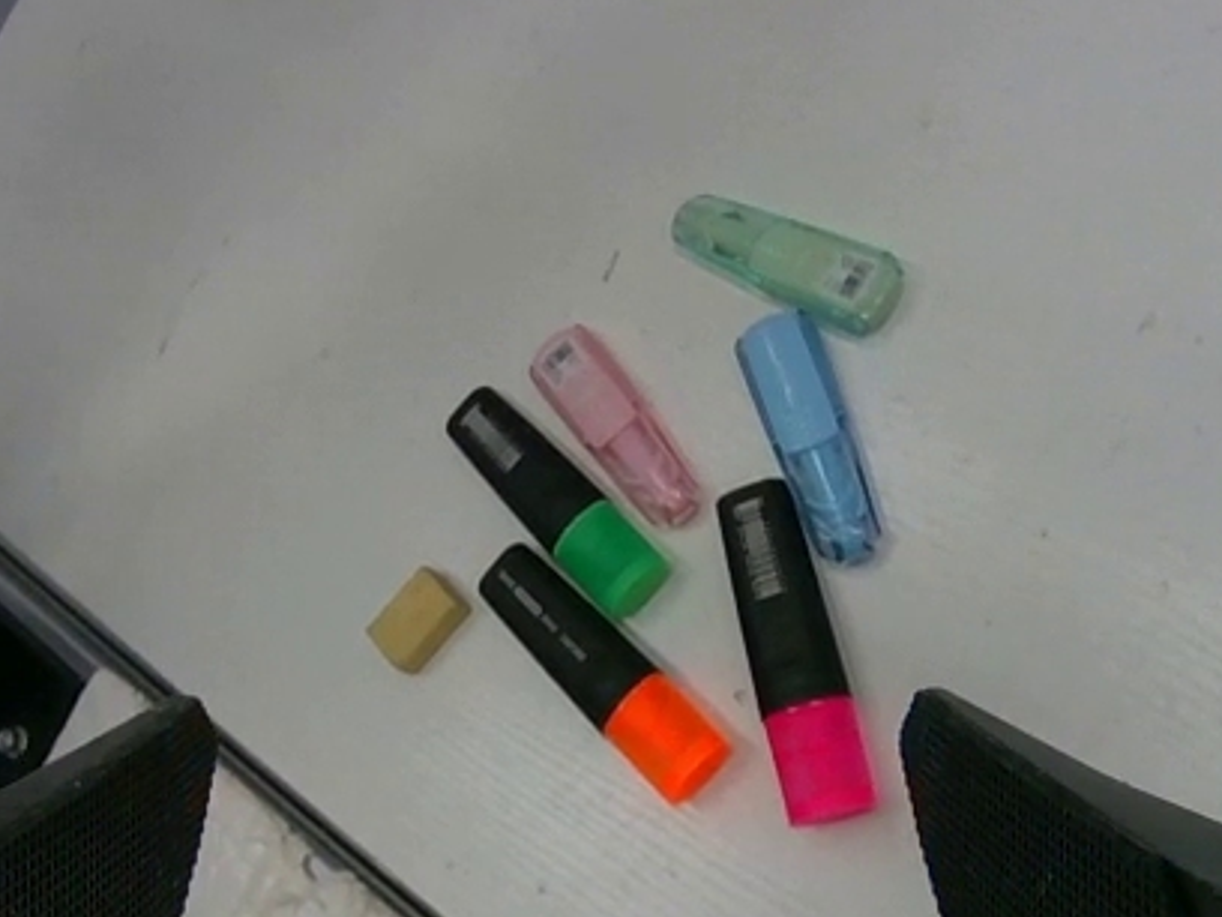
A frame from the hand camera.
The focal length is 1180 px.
1. Estimate the distance from the camera to the pink-ended highlighter @ 582,382.
A. 3.7 in
B. 7.7 in
C. 15.9 in
C.
2. The small tan eraser @ 420,615 is how far from the pink-ended highlighter @ 582,382?
A. 3.9 in
B. 1.8 in
C. 8.1 in
D. 0.9 in
A.
3. Give your best guess for how wide the green highlighter @ 816,271 is.
1.0 in
4. open gripper how much for the green-ended highlighter @ 615,564?
A. 1.0 in
B. 2.2 in
C. 4.7 in
D. 9.9 in
A.
5. How far off is the orange-ended highlighter @ 600,669 from the green highlighter @ 816,271?
A. 5.6 in
B. 1.7 in
C. 3.1 in
D. 10.2 in
A.
6. Before the grasp: does the orange-ended highlighter @ 600,669 fit within a 2 in grip aperture?
A. No
B. Yes
B.
